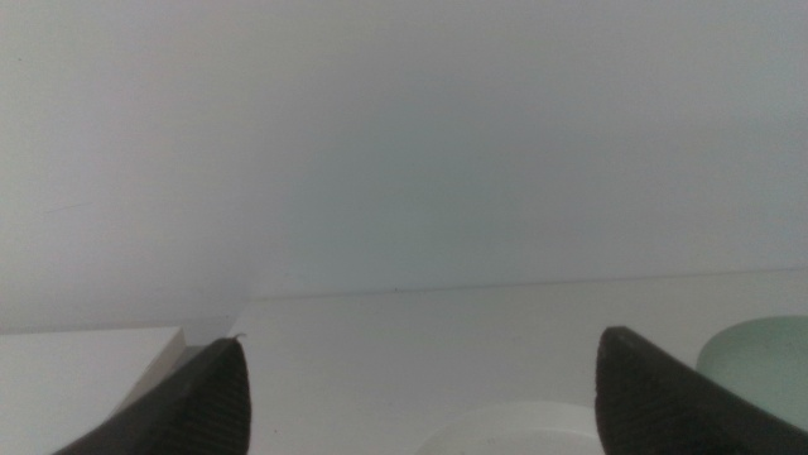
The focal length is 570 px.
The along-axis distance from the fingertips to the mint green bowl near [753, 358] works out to 287 millimeters.
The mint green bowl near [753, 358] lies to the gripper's right.
